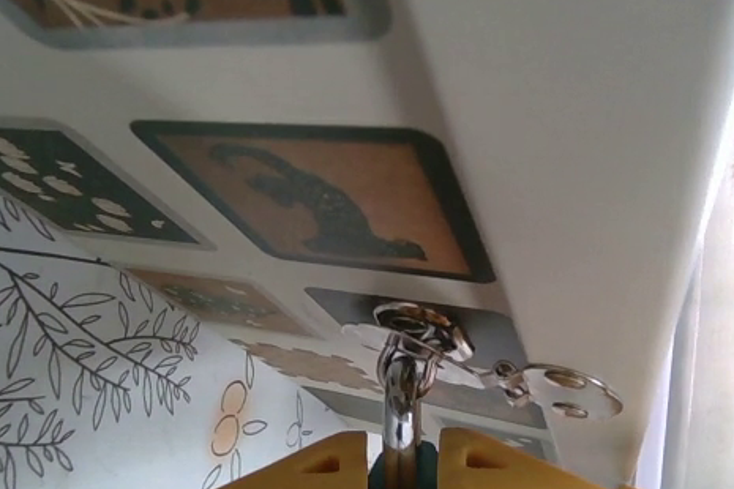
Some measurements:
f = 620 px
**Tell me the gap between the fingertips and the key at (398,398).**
16 millimeters

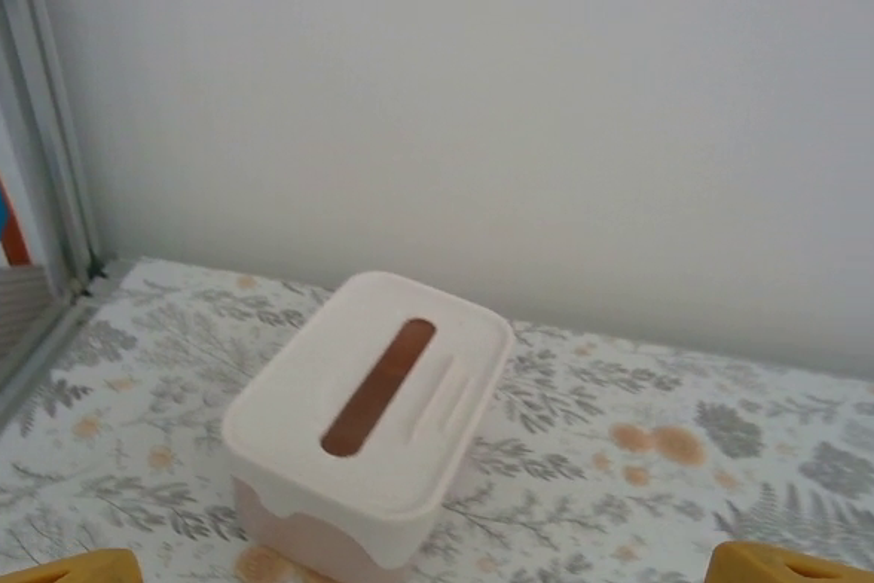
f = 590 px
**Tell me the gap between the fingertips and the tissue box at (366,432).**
233 millimeters

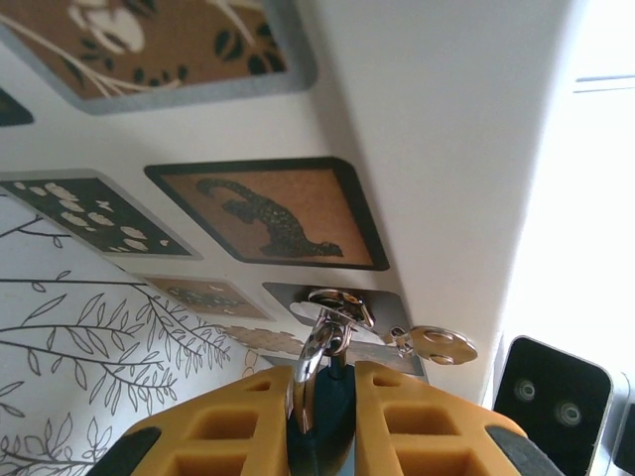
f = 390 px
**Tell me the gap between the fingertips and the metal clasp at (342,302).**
28 millimeters

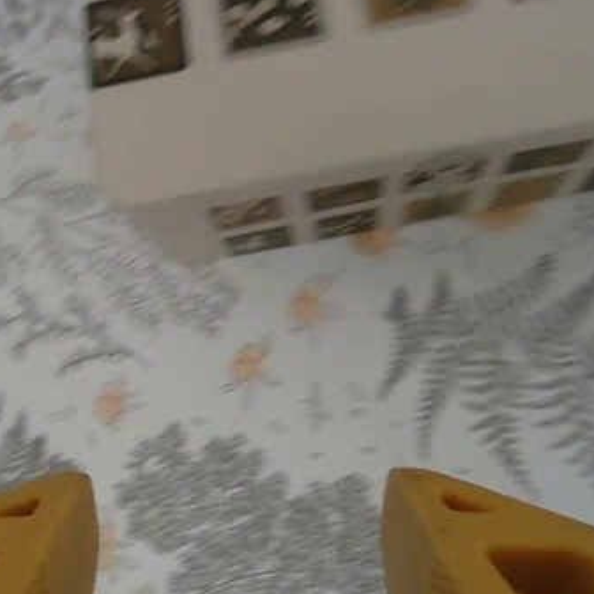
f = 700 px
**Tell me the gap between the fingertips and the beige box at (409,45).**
188 millimeters

